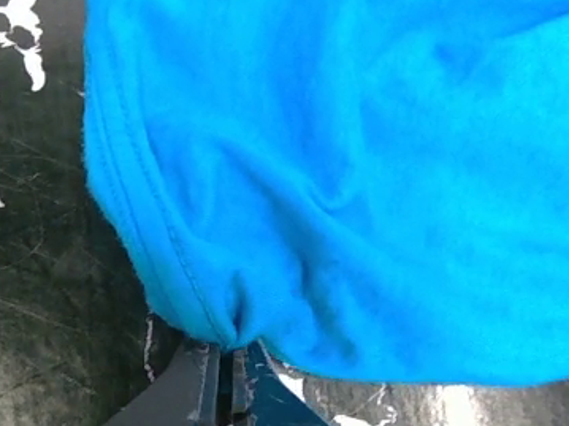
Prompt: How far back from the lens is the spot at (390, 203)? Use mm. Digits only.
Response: 151

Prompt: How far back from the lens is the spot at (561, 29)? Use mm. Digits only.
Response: 167

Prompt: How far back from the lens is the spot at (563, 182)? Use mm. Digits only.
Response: 161

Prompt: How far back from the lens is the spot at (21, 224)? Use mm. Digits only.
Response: 146

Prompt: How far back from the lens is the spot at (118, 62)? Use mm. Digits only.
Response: 140

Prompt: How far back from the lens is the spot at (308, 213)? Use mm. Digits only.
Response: 142

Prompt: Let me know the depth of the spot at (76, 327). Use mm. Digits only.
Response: 143

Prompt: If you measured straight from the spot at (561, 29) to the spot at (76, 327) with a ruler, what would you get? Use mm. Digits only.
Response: 143

